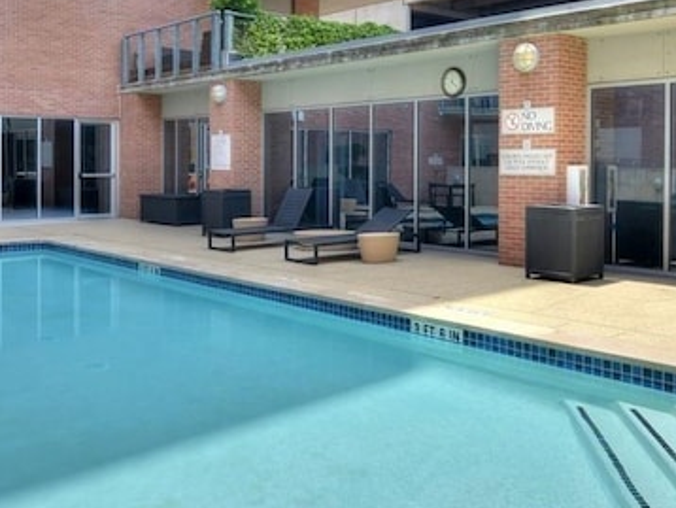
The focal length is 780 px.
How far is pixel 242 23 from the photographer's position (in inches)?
560

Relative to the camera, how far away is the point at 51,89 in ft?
51.9

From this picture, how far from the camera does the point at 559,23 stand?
8.29 metres

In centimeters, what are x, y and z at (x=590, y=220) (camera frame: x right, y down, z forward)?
(259, -36, 804)

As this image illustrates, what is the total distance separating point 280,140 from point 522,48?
5904 millimetres

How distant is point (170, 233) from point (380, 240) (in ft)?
17.6

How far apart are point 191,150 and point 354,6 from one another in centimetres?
616

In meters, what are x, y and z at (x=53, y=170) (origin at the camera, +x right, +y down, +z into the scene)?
(-5.95, -1.75, 16.42)

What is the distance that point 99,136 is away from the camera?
55.2 feet

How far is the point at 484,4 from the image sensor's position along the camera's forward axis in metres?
23.0

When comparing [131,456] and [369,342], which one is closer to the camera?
[131,456]

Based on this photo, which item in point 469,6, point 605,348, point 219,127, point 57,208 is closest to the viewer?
point 605,348

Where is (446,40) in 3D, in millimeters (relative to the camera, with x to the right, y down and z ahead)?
(1347, -2646, 9509)

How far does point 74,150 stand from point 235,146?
4.74 m

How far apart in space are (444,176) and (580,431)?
254 inches

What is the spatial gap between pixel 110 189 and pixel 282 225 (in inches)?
267

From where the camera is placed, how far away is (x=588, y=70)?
886 cm

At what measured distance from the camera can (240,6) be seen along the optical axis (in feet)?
47.5

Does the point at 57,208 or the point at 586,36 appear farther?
the point at 57,208

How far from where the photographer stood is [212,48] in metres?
13.9

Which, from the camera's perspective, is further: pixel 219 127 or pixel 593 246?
pixel 219 127

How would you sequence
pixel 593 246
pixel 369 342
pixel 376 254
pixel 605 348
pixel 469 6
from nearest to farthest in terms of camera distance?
pixel 605 348 < pixel 369 342 < pixel 593 246 < pixel 376 254 < pixel 469 6

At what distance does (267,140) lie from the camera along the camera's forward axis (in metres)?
14.0
